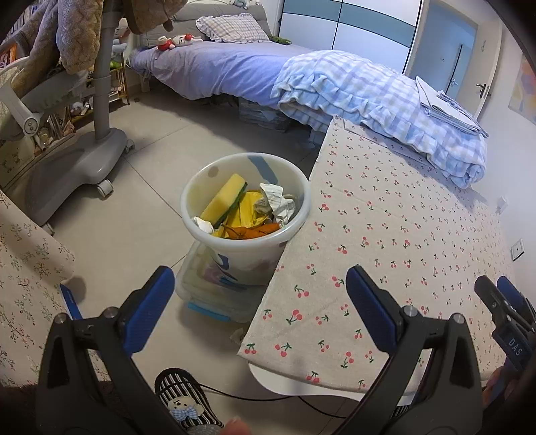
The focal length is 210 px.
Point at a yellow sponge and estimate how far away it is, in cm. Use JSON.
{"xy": [226, 200], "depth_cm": 29.6}
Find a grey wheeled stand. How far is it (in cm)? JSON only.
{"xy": [86, 162], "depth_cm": 57.8}
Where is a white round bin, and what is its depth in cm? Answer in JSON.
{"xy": [246, 262], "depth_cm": 28.1}
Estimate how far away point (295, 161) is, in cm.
87.4
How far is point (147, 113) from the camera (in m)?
1.076
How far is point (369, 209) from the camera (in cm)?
29.8
